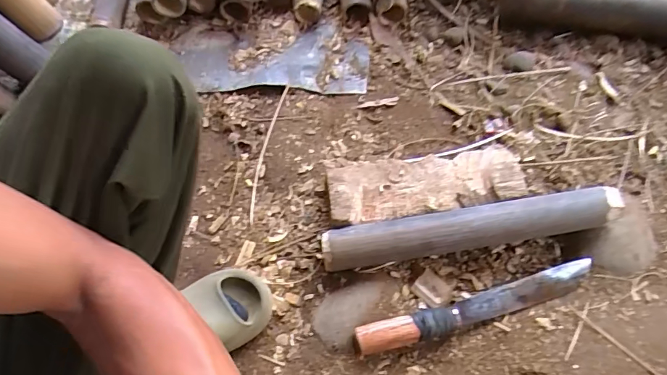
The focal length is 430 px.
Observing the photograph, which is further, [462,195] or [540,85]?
[540,85]

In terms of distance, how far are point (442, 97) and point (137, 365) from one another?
0.647 m

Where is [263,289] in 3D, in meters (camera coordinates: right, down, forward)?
(-0.099, 0.145, 0.609)

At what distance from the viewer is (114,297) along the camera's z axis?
0.962 feet

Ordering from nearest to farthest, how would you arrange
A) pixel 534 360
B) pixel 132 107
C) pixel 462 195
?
1. pixel 132 107
2. pixel 534 360
3. pixel 462 195

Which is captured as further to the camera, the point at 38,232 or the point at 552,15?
the point at 552,15

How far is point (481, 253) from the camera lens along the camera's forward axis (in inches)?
25.23

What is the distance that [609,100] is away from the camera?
29.38 inches

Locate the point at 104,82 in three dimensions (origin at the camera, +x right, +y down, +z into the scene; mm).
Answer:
(-160, -74, 300)

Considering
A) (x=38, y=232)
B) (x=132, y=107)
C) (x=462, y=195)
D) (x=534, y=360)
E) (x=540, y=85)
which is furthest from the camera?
(x=540, y=85)

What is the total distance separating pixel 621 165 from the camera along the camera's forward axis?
686 mm

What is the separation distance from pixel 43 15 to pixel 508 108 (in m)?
0.880

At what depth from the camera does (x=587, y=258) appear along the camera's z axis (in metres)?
0.613

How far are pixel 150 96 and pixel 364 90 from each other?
0.518 meters

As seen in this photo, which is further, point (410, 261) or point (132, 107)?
point (410, 261)

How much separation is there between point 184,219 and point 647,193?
679 millimetres

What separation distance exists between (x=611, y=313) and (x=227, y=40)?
797mm

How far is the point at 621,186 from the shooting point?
0.673 metres

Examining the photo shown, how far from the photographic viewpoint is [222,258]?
25.89 inches

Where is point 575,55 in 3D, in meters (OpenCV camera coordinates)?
(0.444, -0.243, 0.790)

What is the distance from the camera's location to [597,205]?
584 mm

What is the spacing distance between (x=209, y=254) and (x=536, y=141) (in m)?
0.561

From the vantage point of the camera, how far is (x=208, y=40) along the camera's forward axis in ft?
2.789
